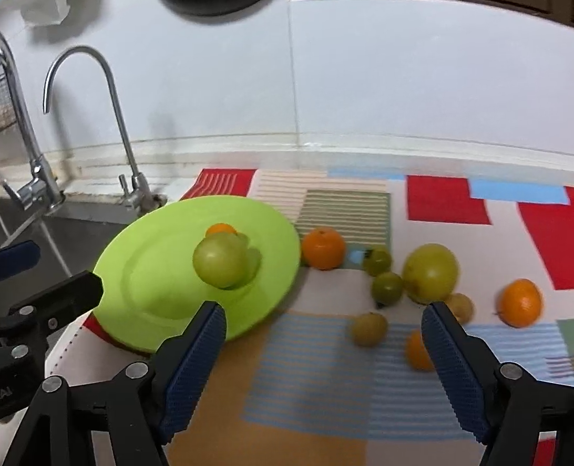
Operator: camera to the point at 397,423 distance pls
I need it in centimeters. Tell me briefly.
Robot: Approximately 17.9cm.
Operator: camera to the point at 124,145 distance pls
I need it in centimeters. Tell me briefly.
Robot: Approximately 39.7cm.
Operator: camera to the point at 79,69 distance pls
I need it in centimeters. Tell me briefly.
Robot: Approximately 44.1cm.
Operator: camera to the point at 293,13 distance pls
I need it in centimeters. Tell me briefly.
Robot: Approximately 33.1cm.
